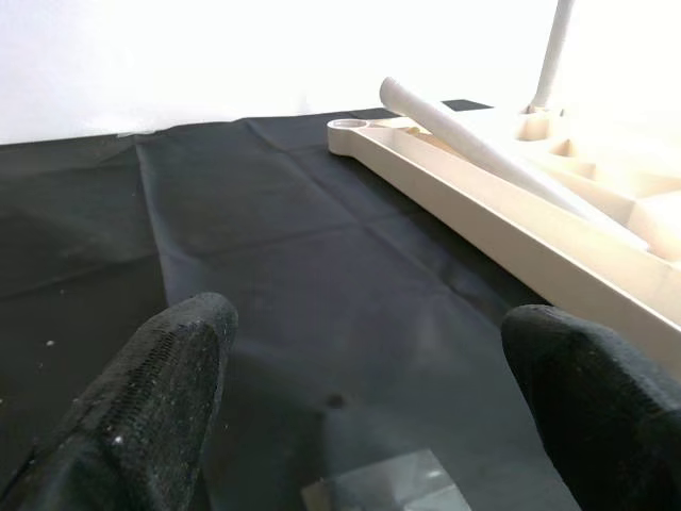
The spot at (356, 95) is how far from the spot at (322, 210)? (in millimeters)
435 mm

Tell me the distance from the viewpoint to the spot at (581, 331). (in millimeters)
75 mm

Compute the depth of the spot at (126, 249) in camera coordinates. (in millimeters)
343 mm

